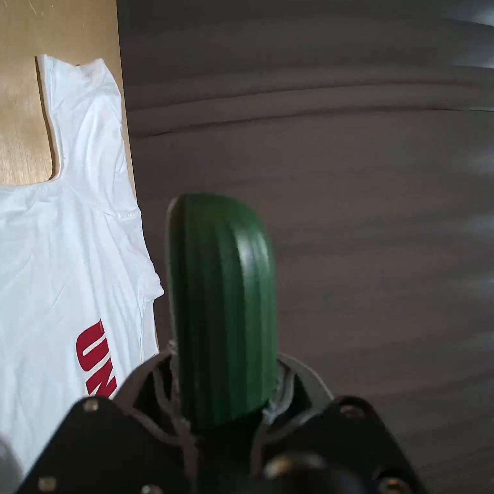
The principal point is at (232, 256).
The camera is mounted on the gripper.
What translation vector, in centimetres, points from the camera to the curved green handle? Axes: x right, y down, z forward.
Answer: (-0.3, 0.0, 7.7)
